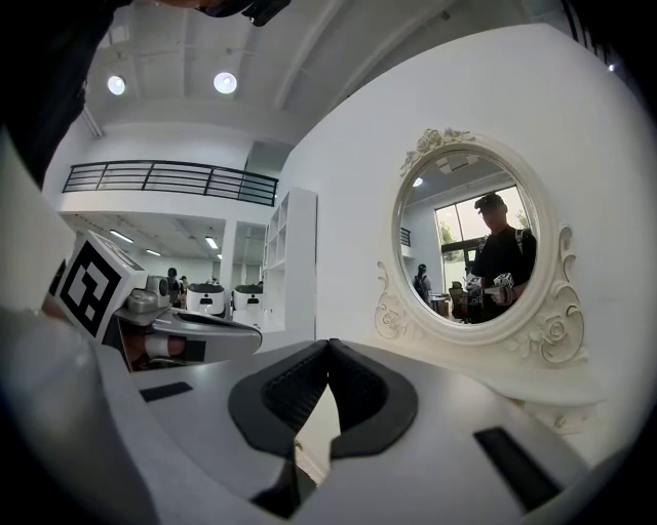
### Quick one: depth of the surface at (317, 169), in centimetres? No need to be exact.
Estimated at 132 cm.

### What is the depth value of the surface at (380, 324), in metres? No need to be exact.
Around 0.57 m.

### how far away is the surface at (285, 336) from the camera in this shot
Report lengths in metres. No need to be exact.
It's 1.01 m away.

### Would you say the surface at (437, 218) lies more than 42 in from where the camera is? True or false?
false

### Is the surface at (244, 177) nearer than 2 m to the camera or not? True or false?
false

